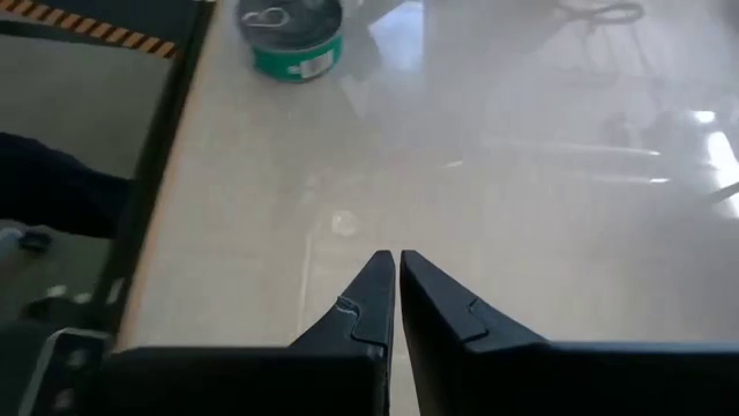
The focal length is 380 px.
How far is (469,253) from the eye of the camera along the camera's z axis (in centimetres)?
25.6

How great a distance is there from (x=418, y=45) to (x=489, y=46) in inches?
2.62

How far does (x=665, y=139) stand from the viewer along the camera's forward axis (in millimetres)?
316

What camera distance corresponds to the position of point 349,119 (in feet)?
0.97

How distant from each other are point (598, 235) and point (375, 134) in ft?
0.59

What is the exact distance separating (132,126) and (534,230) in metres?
1.24

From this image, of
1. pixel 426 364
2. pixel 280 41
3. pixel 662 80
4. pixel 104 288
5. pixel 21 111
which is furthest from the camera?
pixel 21 111

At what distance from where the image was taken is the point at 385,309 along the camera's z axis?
70 mm

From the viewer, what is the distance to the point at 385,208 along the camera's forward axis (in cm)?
26.5

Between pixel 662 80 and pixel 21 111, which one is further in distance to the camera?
pixel 21 111

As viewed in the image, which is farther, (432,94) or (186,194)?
(432,94)

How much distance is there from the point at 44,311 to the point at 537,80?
14.97 inches

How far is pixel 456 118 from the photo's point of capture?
0.31 meters

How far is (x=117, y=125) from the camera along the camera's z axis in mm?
1137

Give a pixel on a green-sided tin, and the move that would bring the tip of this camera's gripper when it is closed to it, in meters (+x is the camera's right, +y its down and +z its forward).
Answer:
[290,37], offset (-0.070, -0.150, 0.179)

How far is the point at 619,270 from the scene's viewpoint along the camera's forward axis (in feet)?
0.85

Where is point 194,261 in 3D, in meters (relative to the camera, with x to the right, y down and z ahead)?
(-0.110, 0.034, 0.238)

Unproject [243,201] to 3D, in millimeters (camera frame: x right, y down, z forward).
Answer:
(-86, -5, 258)
